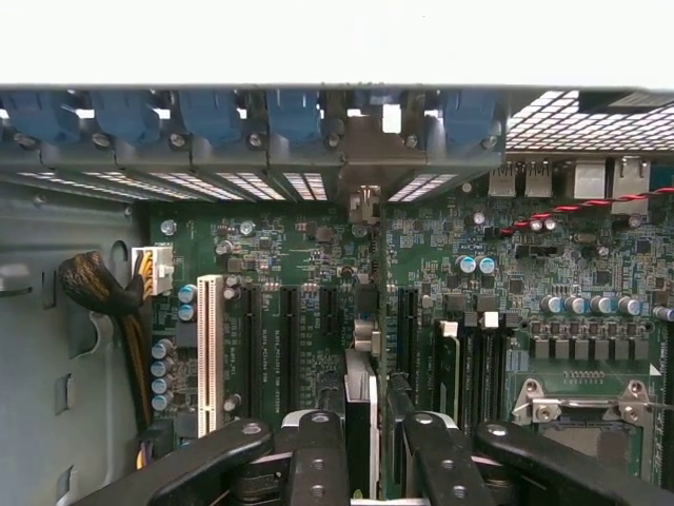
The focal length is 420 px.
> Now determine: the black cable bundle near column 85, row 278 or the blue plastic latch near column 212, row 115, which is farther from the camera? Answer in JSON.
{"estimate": "black cable bundle"}
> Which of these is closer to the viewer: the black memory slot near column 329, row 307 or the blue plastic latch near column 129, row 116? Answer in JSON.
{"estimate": "blue plastic latch"}
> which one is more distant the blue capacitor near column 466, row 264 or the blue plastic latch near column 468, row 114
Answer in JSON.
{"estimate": "blue capacitor"}
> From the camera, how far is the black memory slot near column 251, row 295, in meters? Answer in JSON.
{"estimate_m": 0.211}
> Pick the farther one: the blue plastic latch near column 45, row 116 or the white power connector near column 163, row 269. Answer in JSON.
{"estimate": "white power connector"}
